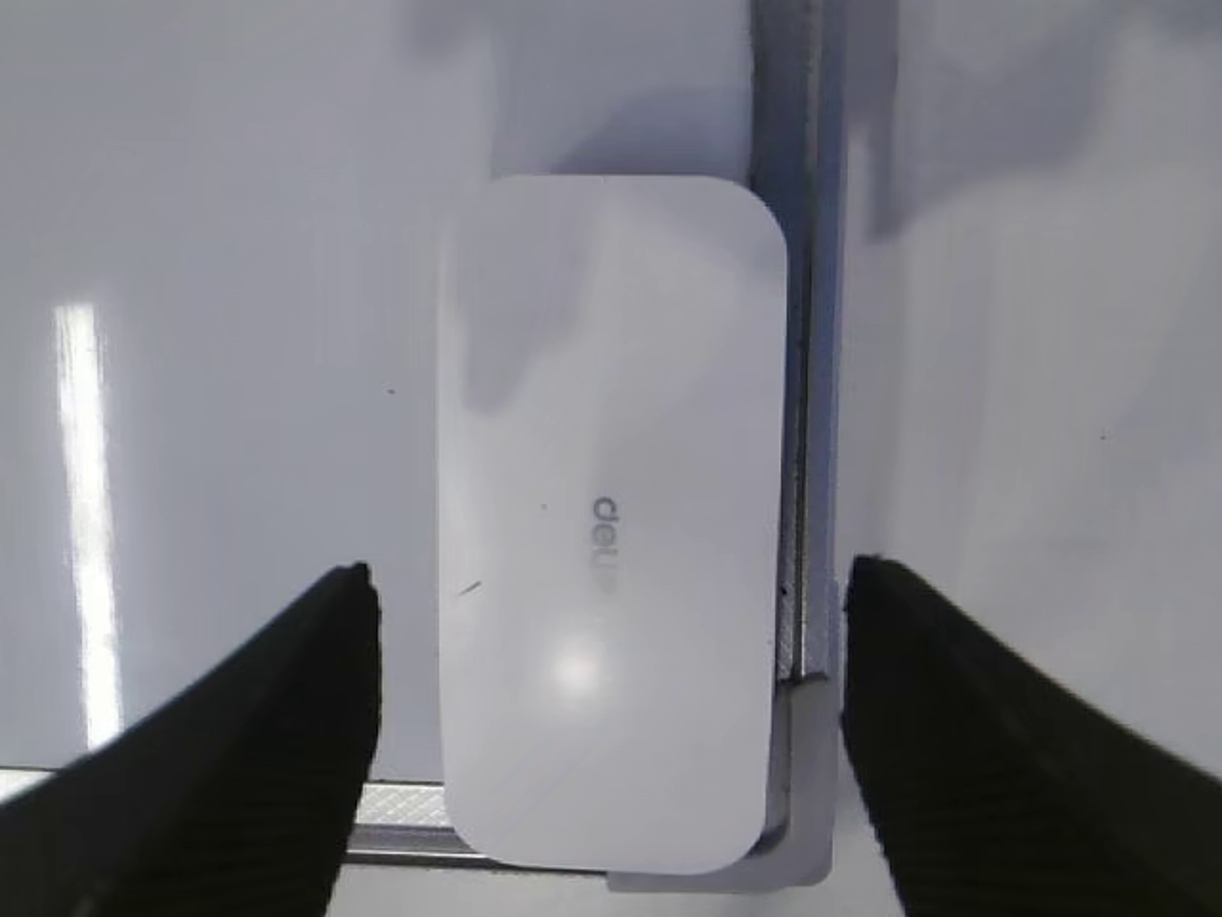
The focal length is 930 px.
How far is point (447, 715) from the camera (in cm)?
17.6
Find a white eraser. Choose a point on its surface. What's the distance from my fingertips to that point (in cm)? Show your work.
Where the fingertips would meet: at (606, 620), depth ≈ 12.1 cm
White eraser: at (613, 316), depth ≈ 17.0 cm
Forward = object depth − fingertip depth = 17.0 − 12.1 = 4.9 cm
Right of the fingertips ≈ 0.1 cm
Down from the fingertips ≈ -4.5 cm
Straight-line distance = √(forward² + right² + down²) = √(4.9² + 0.1² + (-4.5)²) = 6.7 cm
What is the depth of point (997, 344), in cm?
20.0
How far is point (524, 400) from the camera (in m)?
0.170
